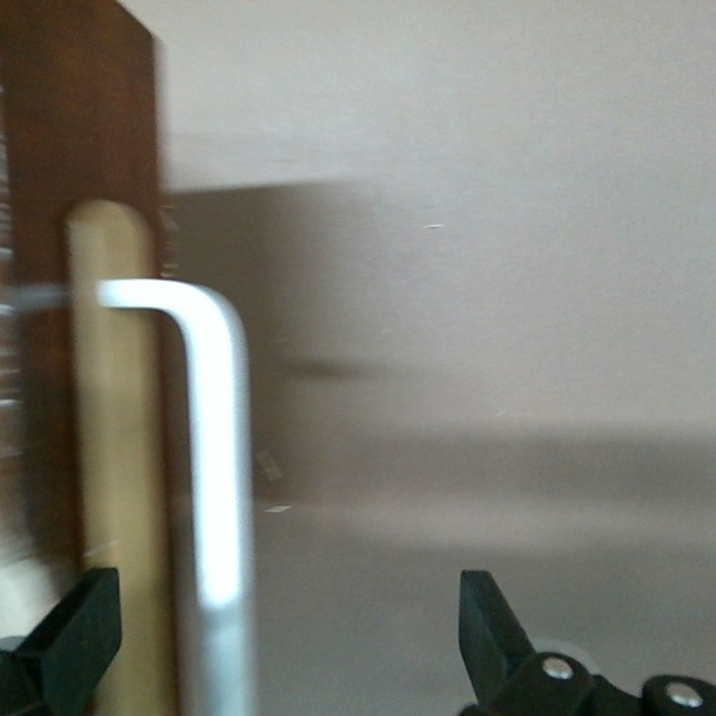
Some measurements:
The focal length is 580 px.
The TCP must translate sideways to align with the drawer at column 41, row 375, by 6.4 cm left.
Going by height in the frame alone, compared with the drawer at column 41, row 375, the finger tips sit lower.
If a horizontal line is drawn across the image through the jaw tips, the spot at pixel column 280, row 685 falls below it.
